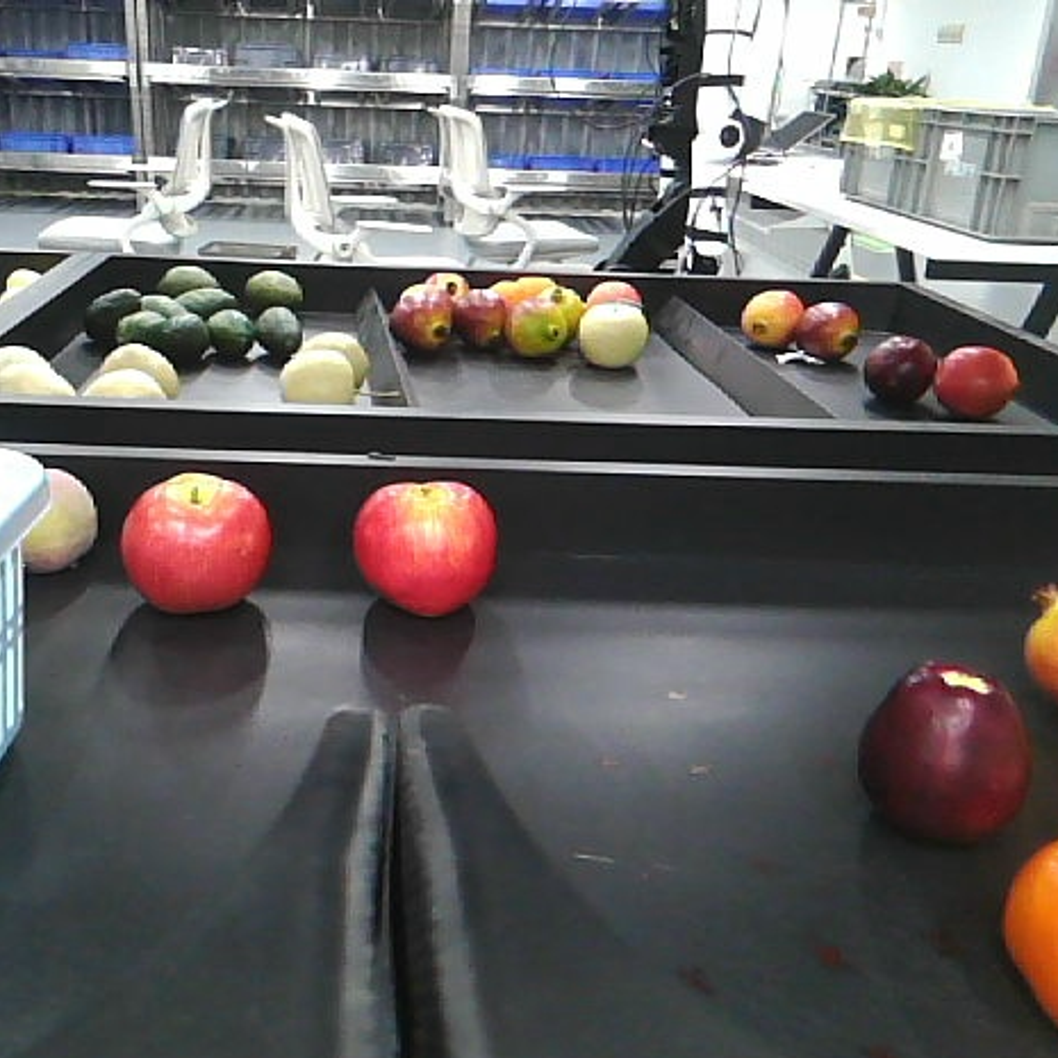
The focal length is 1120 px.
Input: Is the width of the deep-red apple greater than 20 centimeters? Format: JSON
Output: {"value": false}
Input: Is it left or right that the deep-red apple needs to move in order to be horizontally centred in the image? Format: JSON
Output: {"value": "right"}
